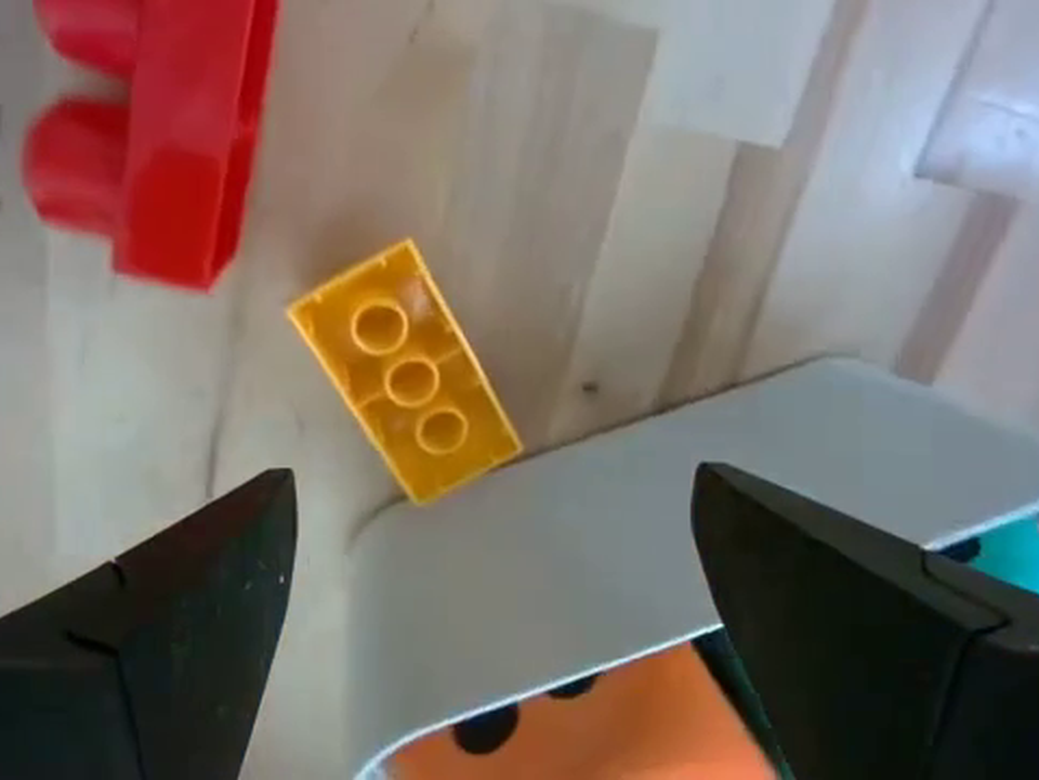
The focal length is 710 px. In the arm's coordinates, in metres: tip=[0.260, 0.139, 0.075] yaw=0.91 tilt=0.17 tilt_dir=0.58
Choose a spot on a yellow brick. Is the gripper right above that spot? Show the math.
Yellow brick: pixel (403, 371)
Where the gripper would land: (446, 354)
Error right in the picture ≈ -0.011 m
Error up in the picture ≈ -0.004 m
Picture right, in the arm's axes = (cos(yaw), sin(yaw)) = (cos(0.91), sin(0.91)) = (0.614, 0.790)
Picture up, in the arm's axes = (-sin(yaw), cos(yaw)) = (-0.790, 0.614)
Move = error right × picture right + error up × picture up = -0.011 × (0.614, 0.790) + (-0.004) × (-0.790, 0.614) = (-0.004, -0.011) m
New position = tip + move = (0.260, 0.139) + (-0.004, -0.011) = (0.256, 0.128) m
Distance to move = √((-0.004)² + (-0.011)²) = 0.012 m
Lined up (within 0.02 m)? 0.012 < 0.02, so yes
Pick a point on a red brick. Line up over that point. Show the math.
Red brick: pixel (156, 131)
Where the gripper would land: (446, 354)
Error right in the picture ≈ -0.055 m
Error up in the picture ≈ 0.051 m
Picture right, in the arm's axes = (cos(yaw), sin(yaw)) = (cos(0.91), sin(0.91)) = (0.614, 0.790)
Picture up, in the arm's axes = (-sin(yaw), cos(yaw)) = (-0.790, 0.614)
Move = error right × picture right + error up × picture up = -0.055 × (0.614, 0.790) + 0.051 × (-0.790, 0.614) = (-0.074, -0.012) m
New position = tip + move = (0.260, 0.139) + (-0.074, -0.012) = (0.186, 0.127) m
Distance to move = √((-0.074)² + (-0.012)²) = 0.075 m
Lined up already (within 0.02 m)? 0.075 ≥ 0.02, so no
